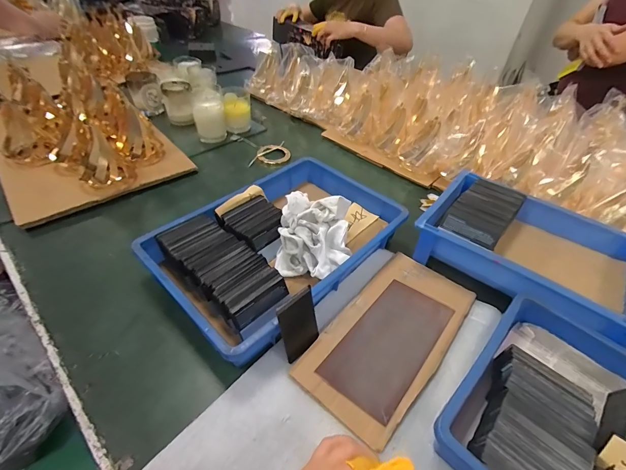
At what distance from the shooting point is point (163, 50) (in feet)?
3.870

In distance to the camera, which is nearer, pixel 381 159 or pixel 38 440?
pixel 381 159

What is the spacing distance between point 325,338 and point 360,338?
46 millimetres

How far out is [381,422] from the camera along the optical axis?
0.355 meters

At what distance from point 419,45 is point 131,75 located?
3.892 feet

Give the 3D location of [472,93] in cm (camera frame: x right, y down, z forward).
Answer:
(36.9, -32.6, 73.9)

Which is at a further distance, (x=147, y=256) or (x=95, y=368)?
(x=147, y=256)

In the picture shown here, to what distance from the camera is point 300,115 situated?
0.865m

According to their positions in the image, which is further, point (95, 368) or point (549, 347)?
point (549, 347)

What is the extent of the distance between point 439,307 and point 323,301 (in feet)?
0.560

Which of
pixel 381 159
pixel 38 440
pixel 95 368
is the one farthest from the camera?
pixel 38 440

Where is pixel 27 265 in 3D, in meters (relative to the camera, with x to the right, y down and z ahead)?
(-0.422, 0.045, 0.473)

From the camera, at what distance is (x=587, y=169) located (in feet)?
1.862

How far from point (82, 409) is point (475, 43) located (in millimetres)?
1644

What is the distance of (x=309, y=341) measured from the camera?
41.4 cm

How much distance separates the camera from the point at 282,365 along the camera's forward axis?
39.8 cm

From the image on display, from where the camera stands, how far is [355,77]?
0.832 meters

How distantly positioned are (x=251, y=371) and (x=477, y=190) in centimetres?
47.2

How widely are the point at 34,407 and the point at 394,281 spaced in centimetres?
104.8

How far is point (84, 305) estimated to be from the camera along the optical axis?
1.456 ft

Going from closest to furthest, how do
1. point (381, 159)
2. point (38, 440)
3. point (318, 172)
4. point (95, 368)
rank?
point (95, 368)
point (318, 172)
point (381, 159)
point (38, 440)

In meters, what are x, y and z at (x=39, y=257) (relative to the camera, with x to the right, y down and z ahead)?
(-0.413, 0.034, 0.483)

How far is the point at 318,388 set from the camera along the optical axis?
0.379 m
